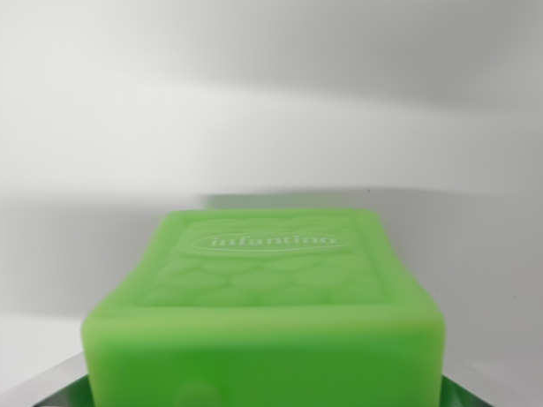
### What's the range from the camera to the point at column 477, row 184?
about 5.0 inches

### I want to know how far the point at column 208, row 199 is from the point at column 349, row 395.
about 2.9 inches

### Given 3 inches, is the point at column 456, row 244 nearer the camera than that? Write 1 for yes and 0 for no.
0

